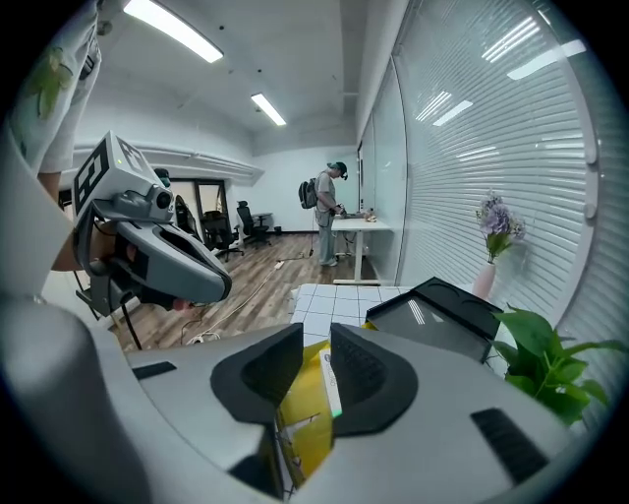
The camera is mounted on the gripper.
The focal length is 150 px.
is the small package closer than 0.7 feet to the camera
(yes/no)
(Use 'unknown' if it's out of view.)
Yes
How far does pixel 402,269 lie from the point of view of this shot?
Approx. 3.9 feet
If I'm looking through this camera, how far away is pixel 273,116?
Approx. 7.8 feet
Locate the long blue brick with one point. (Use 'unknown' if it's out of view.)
unknown
